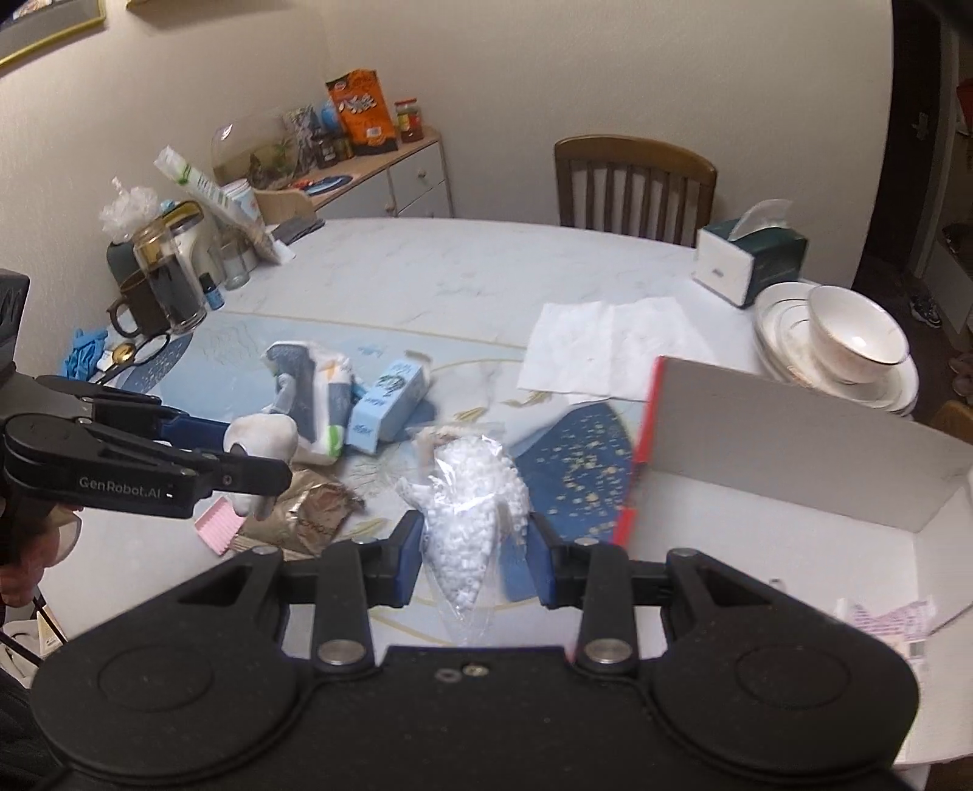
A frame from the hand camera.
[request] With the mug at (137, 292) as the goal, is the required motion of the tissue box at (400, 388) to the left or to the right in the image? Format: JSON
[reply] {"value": "left"}
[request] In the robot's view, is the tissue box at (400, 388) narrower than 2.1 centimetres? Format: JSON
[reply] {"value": false}
